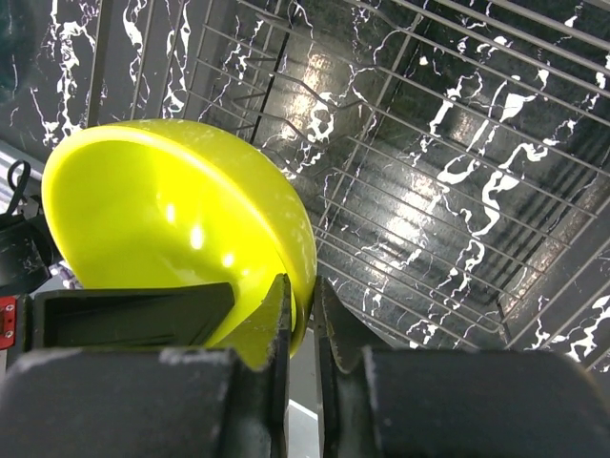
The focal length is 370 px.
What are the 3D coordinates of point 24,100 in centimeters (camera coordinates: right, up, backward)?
(-35.1, 16.3, -45.6)

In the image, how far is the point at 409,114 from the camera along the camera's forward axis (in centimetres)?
32.3

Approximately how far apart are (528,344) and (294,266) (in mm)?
342

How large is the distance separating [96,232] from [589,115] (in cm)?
34.2

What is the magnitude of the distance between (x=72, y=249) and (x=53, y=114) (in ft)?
1.252

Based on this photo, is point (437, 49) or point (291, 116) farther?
point (291, 116)

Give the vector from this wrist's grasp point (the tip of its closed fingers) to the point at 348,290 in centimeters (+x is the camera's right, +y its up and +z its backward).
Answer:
(4.5, -4.3, -25.7)

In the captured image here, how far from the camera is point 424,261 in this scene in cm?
36.7

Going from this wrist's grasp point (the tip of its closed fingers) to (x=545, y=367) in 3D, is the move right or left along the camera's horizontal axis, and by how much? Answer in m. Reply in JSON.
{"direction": "right", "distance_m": 0.022}

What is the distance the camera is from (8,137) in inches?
19.22

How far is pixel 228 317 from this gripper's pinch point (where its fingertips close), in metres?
0.054

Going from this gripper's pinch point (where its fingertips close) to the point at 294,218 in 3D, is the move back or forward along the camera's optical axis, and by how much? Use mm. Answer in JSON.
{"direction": "back", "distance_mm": 18}

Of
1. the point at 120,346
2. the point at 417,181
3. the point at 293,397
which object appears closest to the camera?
the point at 120,346

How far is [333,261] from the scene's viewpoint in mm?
399

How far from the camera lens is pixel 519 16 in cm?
27.5

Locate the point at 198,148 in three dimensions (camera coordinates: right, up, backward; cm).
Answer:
(-3.4, 2.6, -11.6)

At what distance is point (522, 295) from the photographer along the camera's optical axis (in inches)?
13.70

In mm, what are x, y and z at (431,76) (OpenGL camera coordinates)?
(102, 130, -308)

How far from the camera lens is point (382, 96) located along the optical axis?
30.8 cm

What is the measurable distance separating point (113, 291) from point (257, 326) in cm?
9.8

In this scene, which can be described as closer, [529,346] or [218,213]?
[218,213]

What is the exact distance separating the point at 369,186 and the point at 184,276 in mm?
214

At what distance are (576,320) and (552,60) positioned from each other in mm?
228

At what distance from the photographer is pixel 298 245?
0.128 meters

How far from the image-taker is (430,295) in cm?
37.7

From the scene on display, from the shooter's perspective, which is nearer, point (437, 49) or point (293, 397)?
point (437, 49)

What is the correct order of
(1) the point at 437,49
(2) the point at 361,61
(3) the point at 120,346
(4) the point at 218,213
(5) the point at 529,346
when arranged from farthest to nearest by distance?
(5) the point at 529,346
(2) the point at 361,61
(1) the point at 437,49
(4) the point at 218,213
(3) the point at 120,346
